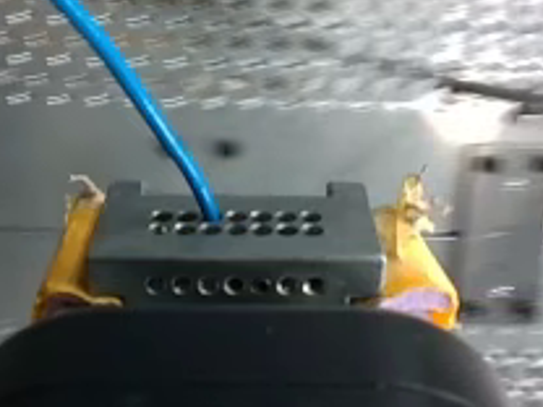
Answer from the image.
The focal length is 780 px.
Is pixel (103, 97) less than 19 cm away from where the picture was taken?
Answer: nope
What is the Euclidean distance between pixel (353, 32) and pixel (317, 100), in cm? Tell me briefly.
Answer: Best guess: 3.9 cm.
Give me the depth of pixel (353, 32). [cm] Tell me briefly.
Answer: The depth is 40.5 cm.
